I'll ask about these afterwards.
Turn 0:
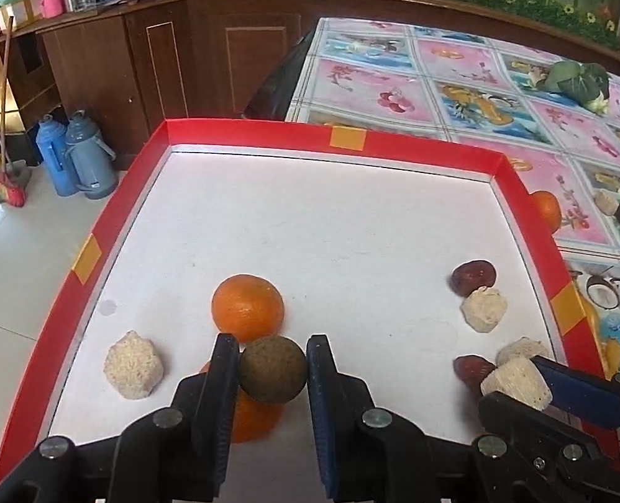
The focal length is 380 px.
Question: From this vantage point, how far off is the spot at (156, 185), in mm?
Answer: 238

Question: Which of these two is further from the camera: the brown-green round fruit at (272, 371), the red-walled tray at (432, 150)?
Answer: red-walled tray

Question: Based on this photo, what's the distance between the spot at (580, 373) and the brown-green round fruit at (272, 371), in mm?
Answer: 123

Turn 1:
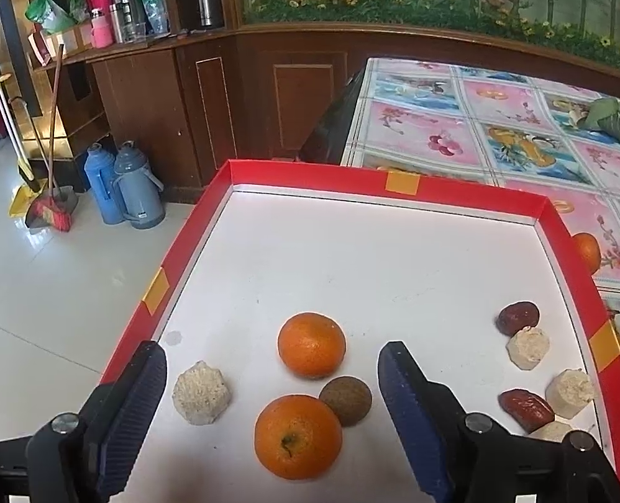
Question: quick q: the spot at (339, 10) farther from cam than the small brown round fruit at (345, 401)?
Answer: Yes.

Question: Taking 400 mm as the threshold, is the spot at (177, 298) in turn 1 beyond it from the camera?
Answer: No.

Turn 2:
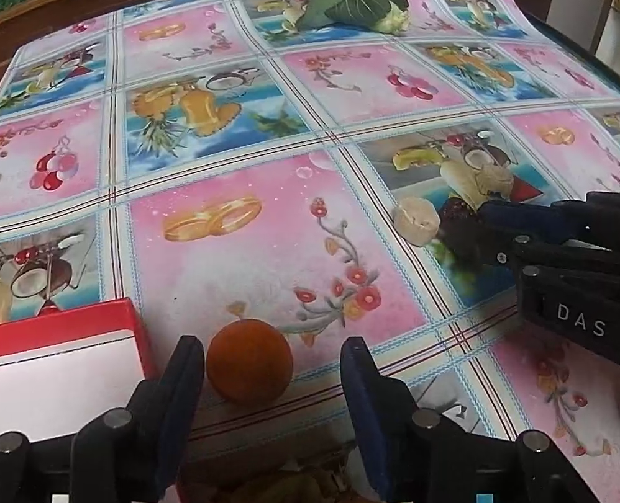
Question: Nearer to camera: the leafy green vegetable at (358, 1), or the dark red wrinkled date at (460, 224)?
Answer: dark red wrinkled date

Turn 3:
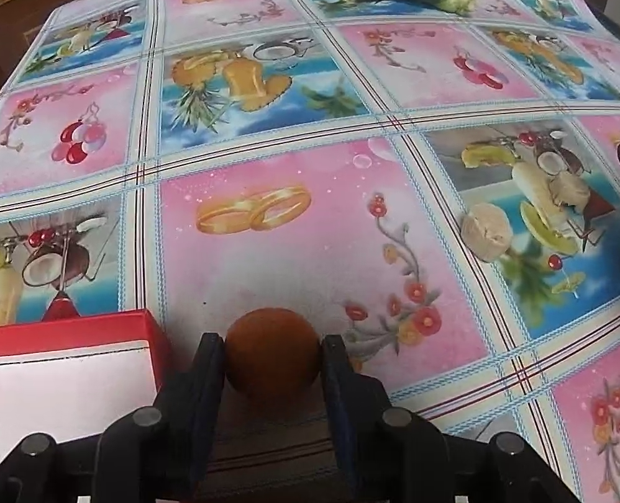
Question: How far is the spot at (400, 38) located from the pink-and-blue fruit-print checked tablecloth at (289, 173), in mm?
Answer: 179

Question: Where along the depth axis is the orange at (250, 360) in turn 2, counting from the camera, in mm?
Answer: 127

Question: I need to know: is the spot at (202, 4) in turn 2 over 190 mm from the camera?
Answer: Yes.

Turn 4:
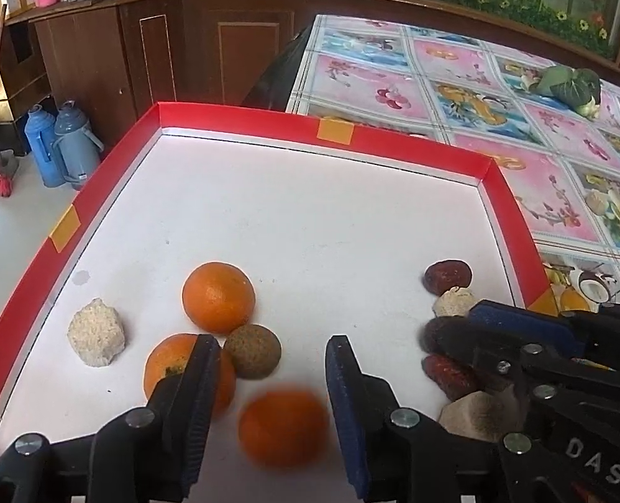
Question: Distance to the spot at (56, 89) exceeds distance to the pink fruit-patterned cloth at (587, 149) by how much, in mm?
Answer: 847

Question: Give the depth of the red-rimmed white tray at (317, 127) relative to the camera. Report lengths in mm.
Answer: 261

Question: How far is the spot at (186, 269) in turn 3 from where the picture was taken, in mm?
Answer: 157

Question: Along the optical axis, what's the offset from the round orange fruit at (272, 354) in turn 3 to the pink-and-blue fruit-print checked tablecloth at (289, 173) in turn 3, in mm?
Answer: 77

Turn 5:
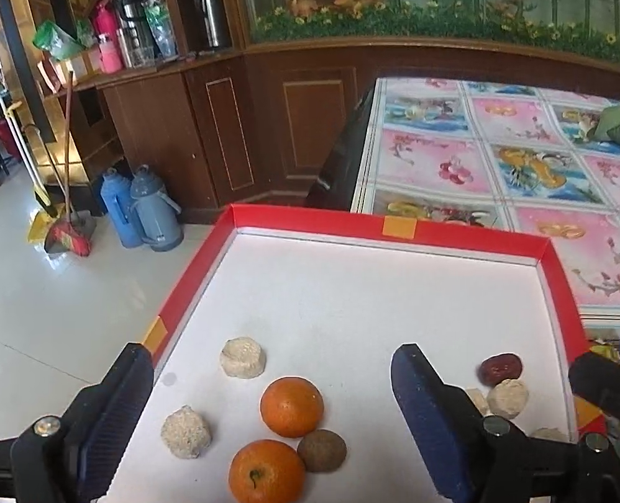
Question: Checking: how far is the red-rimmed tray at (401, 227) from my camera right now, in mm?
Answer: 279

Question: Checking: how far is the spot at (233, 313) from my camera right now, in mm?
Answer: 248

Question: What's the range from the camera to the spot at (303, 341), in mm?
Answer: 229

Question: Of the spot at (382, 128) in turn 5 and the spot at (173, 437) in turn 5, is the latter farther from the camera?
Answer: No.

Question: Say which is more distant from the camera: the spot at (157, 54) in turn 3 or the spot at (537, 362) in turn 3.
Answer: spot at (157, 54) in turn 3

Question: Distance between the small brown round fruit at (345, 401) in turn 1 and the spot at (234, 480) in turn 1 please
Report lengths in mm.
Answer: 59

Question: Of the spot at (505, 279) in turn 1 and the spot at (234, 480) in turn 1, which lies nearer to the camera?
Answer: spot at (234, 480) in turn 1

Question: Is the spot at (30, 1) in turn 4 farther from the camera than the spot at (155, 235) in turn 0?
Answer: Yes.

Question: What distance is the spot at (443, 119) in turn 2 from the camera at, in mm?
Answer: 264

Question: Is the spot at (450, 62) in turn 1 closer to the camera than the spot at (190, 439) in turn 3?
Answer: No.

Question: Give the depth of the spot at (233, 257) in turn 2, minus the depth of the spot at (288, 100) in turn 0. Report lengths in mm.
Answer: -163

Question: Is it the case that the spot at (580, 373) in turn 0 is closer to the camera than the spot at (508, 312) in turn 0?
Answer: Yes.

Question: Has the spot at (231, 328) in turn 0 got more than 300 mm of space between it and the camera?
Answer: No.

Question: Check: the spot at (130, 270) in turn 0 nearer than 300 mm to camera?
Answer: Yes.

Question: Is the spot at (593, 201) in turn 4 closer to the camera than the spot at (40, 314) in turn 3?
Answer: No.

